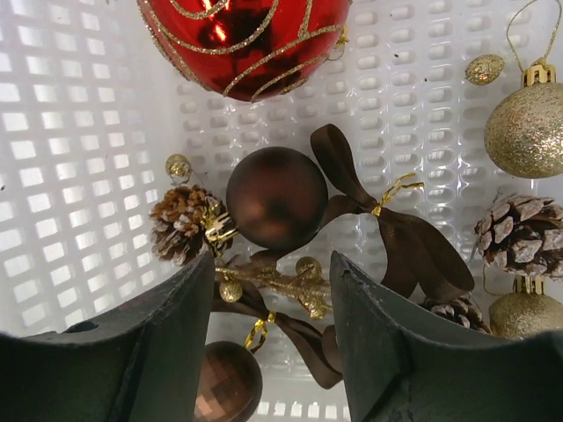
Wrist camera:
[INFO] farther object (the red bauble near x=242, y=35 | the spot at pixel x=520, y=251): spot at pixel x=520, y=251
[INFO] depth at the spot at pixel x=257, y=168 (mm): 154
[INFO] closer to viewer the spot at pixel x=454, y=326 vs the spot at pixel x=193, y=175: spot at pixel x=454, y=326
